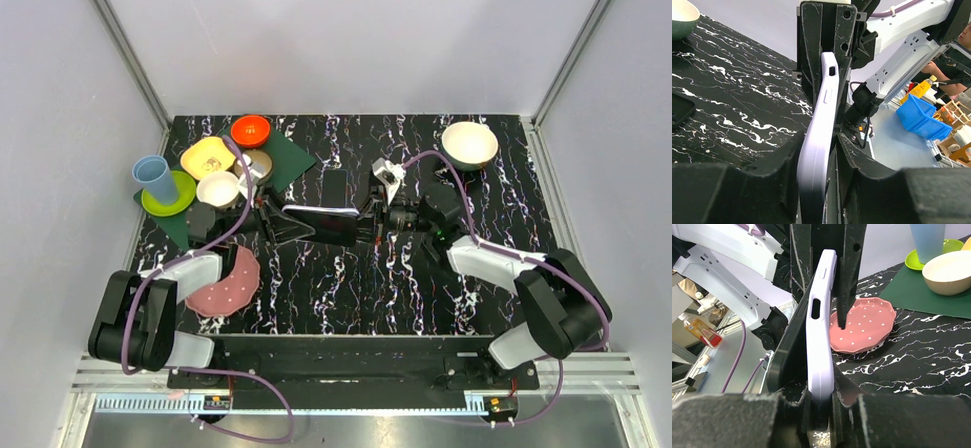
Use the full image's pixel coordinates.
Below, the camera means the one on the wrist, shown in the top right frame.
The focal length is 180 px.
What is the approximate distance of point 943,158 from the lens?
78.7cm

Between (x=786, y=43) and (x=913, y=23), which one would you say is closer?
(x=913, y=23)

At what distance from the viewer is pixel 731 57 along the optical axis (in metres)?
0.560

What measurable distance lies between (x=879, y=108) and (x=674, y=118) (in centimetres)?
76.0

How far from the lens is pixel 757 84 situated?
531 millimetres

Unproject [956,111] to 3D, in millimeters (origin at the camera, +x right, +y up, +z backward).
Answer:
(2517, 36, -3368)

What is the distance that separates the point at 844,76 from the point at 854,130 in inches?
17.43

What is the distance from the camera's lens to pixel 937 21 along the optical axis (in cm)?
38.0

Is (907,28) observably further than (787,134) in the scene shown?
No

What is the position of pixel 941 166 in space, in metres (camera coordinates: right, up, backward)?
(0.517, -0.228, -0.778)

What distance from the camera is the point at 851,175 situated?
66 millimetres

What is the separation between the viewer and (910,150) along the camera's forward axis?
73.5 centimetres

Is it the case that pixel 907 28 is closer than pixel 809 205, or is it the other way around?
pixel 809 205

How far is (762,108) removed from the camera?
47.9 cm

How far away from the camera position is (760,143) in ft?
1.317

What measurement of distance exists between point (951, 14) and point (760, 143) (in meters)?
0.484

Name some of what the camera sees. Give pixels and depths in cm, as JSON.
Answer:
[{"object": "case", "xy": [821, 131], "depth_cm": 8.8}]

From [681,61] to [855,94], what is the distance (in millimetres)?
474
